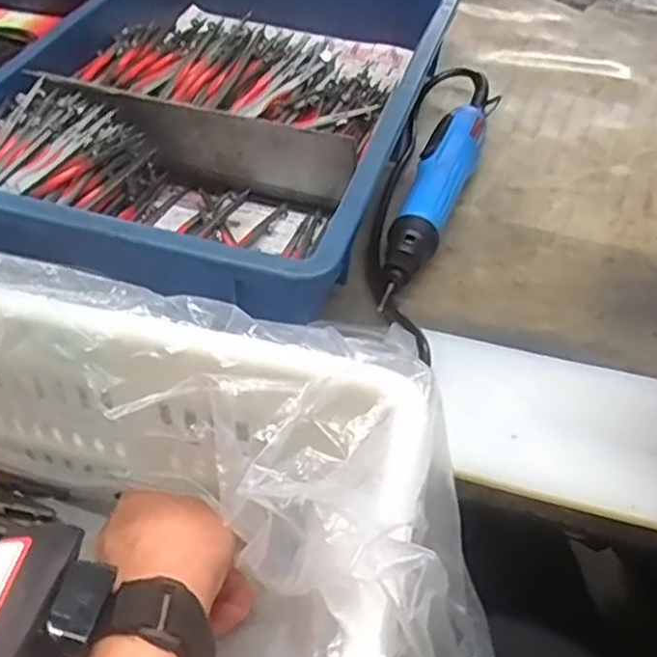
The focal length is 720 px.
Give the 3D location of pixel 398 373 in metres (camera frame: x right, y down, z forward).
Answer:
(0.030, 0.019, 0.307)

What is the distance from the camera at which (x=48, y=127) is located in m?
0.463

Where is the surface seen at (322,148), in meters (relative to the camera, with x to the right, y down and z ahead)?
(-0.004, -0.121, 0.475)

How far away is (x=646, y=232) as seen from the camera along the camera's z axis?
52.8cm

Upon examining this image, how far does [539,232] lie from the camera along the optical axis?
20.69 inches

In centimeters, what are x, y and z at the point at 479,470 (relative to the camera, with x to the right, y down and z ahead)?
(7.8, 7.3, 37.6)

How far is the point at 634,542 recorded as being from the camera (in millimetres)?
387

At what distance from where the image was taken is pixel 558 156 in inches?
23.19

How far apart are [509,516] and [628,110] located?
0.428 m

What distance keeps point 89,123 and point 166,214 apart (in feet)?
0.272

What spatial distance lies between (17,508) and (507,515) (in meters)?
0.274

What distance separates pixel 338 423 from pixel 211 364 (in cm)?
6.5

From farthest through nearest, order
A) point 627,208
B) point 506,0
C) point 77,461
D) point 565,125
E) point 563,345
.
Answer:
point 506,0 → point 565,125 → point 627,208 → point 563,345 → point 77,461

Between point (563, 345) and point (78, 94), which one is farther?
point (78, 94)

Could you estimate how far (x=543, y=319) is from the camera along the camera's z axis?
1.518 feet

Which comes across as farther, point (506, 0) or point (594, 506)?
point (506, 0)

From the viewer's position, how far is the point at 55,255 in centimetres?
42.5

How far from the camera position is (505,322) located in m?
0.455

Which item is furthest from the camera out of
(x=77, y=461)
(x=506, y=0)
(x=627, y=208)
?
(x=506, y=0)

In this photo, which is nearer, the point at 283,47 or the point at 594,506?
the point at 594,506

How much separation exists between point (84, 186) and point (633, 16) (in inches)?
26.56

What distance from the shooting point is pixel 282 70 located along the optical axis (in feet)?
1.703

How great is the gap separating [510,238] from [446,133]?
96mm
